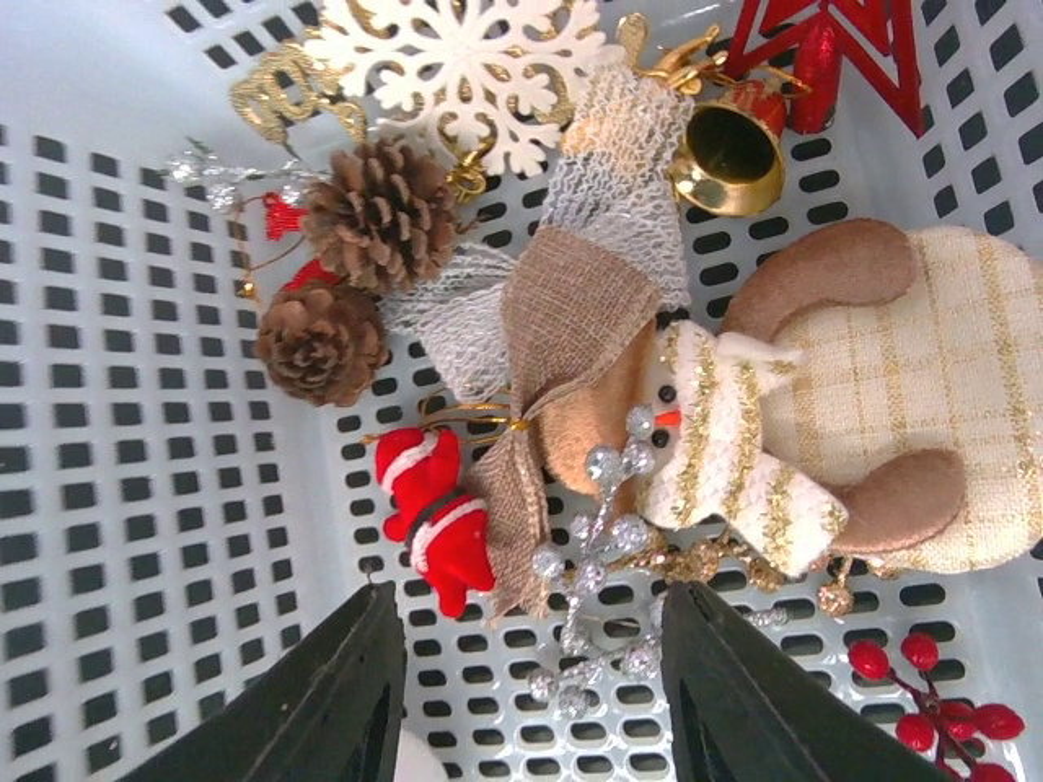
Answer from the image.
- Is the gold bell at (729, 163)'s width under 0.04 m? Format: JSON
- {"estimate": true}
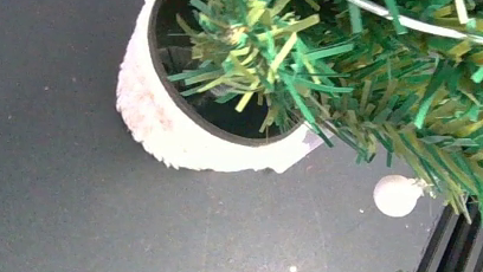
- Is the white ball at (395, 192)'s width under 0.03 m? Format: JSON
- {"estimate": true}
